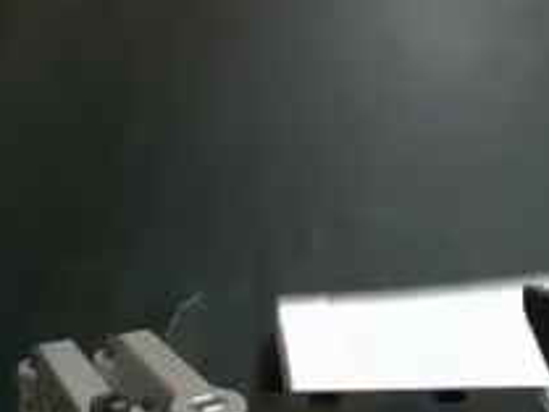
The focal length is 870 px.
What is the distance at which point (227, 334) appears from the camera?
0.33m

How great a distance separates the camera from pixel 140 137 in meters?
0.42

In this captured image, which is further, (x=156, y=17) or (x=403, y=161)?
(x=156, y=17)

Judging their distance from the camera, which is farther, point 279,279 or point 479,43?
point 479,43

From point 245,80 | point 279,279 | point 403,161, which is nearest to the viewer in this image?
point 279,279

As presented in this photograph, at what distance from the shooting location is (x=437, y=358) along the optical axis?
313mm

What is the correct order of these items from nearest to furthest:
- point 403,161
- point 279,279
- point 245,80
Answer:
1. point 279,279
2. point 403,161
3. point 245,80

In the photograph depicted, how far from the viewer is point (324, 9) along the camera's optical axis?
506 mm

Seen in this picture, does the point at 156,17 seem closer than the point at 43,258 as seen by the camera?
No

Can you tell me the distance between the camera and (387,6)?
0.51 m

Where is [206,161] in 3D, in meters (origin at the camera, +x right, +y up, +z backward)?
(-0.031, 0.022, -0.407)

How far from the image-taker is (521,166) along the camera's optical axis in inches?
15.43

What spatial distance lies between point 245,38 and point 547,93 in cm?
17.0

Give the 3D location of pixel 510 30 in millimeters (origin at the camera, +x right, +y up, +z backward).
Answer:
(136, 101, -480)

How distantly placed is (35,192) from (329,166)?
0.435ft

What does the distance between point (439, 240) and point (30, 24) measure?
285 millimetres

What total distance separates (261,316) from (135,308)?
0.05m

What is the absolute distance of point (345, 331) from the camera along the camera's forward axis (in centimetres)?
32.6

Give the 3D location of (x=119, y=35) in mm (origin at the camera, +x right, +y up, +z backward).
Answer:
(-88, 98, -493)

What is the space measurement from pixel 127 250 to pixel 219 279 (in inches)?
1.68

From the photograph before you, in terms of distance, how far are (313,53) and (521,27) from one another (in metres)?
0.12

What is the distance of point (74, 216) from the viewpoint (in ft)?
1.26

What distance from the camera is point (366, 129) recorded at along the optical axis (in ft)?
1.37
